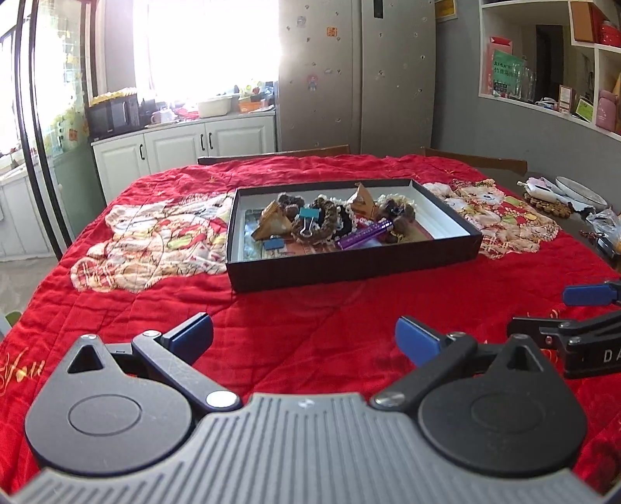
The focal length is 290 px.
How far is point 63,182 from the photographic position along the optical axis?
4.753 ft

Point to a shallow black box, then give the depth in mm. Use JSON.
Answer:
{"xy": [349, 268], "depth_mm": 310}

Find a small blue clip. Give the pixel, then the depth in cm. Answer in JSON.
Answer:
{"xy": [273, 243], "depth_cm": 37.2}

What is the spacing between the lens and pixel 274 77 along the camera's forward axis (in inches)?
55.25

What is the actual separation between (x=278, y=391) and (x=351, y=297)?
0.429ft

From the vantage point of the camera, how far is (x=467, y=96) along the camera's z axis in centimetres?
123.2

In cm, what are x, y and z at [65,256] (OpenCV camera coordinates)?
(-40.2, 1.6, 35.5)

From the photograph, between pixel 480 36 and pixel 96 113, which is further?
pixel 96 113

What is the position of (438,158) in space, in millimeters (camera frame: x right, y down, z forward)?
(383, -258, 756)

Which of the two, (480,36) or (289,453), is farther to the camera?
(480,36)

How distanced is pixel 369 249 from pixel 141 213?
43.3cm

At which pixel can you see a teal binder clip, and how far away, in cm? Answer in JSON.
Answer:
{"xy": [309, 216], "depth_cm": 38.0}

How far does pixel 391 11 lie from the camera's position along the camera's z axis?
1137 millimetres

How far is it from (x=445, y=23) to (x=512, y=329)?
6.059ft

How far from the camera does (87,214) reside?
5.630 ft

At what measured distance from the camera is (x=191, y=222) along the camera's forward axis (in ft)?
1.483

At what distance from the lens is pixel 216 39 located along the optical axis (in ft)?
5.686

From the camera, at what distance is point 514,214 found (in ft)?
1.531

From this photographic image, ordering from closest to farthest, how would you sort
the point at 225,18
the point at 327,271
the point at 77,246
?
the point at 327,271, the point at 77,246, the point at 225,18

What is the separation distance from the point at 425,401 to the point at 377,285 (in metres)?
0.260

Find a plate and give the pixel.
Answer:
(580, 191)

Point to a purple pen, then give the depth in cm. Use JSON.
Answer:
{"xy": [363, 235], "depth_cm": 36.0}
